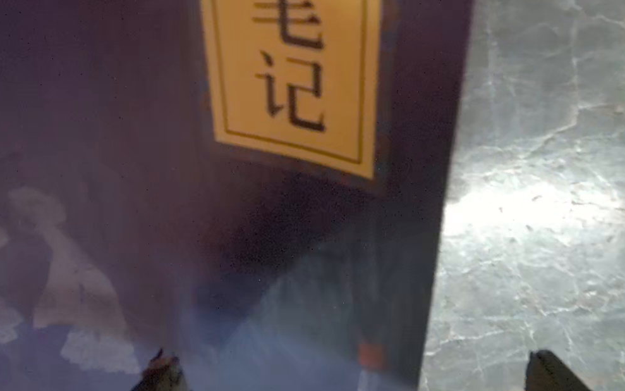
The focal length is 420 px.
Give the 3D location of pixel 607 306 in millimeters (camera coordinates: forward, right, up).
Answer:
(136, 97, -34)

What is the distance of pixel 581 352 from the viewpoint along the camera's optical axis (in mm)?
145

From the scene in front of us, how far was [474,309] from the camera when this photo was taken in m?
0.140

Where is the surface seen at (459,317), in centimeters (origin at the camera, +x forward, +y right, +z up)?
(14.2, 4.9, -3.7)

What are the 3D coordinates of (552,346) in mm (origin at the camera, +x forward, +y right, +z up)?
(145, 83, -47)

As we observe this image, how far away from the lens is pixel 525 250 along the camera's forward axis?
5.06 inches

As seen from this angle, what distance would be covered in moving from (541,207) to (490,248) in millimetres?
19

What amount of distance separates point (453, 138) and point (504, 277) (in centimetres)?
4.9

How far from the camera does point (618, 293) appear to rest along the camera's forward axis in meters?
0.133

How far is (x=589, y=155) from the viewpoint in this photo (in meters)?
0.112

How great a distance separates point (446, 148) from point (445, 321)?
0.058 m

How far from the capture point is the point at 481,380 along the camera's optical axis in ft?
0.508

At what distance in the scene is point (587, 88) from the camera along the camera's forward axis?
0.104 metres

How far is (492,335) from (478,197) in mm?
50

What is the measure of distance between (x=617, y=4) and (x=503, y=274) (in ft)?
0.260

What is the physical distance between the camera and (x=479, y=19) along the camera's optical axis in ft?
0.323

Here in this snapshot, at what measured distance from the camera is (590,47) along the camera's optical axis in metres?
0.099

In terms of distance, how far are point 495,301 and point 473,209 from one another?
34 millimetres
